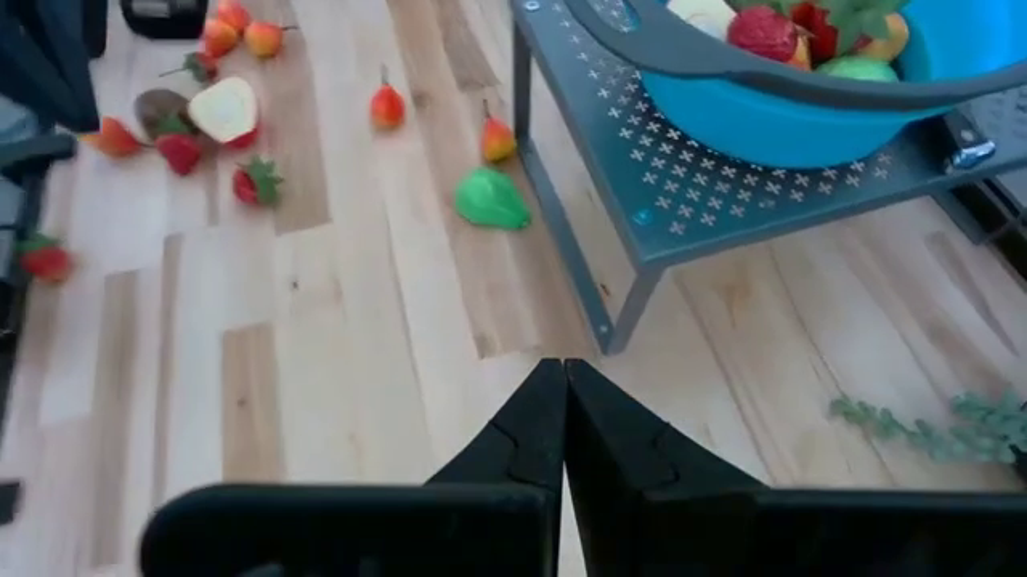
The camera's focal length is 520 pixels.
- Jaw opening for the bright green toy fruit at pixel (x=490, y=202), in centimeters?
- Roughly 5.4 cm
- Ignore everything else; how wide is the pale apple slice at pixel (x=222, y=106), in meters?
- Roughly 0.051 m
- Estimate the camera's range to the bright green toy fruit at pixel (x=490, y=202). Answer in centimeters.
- Roughly 40.7 cm
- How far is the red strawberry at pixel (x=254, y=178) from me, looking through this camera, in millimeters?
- Roughly 406 mm
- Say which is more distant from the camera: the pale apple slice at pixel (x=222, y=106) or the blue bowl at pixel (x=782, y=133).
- The pale apple slice
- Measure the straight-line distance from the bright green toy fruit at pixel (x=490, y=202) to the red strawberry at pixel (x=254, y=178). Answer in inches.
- Roughly 7.3 in
